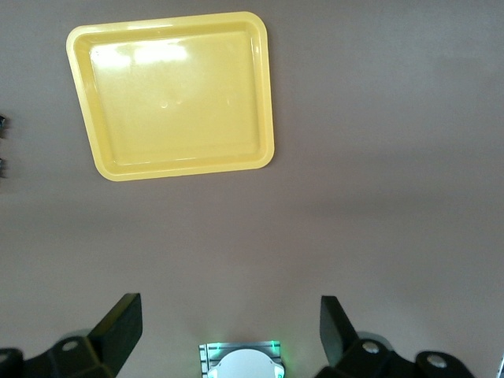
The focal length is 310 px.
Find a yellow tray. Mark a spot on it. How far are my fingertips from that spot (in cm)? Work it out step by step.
Where the fingertips would meet: pixel (233, 301), depth ≈ 16.4 cm
Yellow tray: pixel (172, 94), depth ≈ 55.7 cm
Ahead = object depth − fingertip depth = 55.7 − 16.4 = 39.3 cm
Right of the fingertips ≈ -13.8 cm
Down from the fingertips ≈ -23.4 cm
Total distance = √(ahead² + right² + down²) = √(39.3² + (-13.8)² + (-23.4)²) = 47.8 cm
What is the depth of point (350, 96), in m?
0.568
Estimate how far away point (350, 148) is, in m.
0.599
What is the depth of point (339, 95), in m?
0.567
